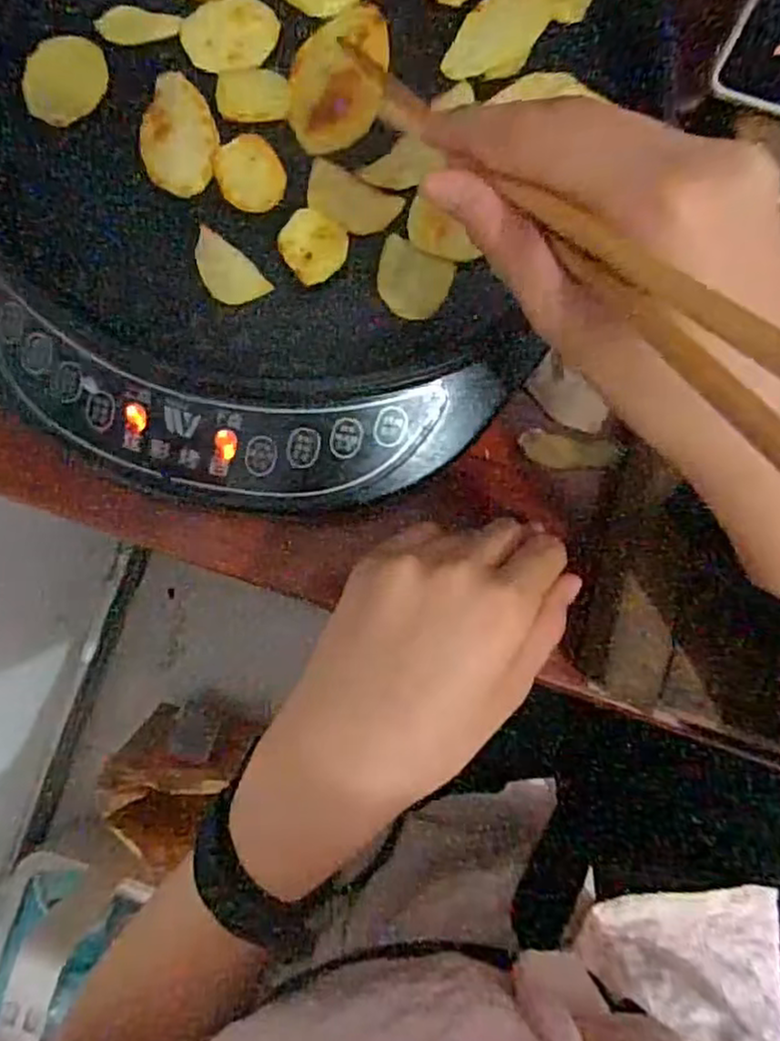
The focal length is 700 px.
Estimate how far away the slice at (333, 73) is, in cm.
32.4
